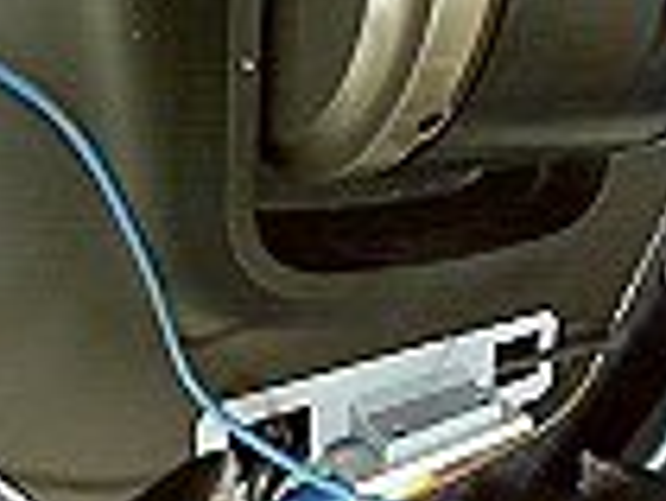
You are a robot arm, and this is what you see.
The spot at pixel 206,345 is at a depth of 21.7 centimetres.
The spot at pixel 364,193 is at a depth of 29.1 centimetres.
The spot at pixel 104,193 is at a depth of 18.3 centimetres.
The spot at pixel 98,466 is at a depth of 20.8 centimetres.
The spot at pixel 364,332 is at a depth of 26.1 centimetres.
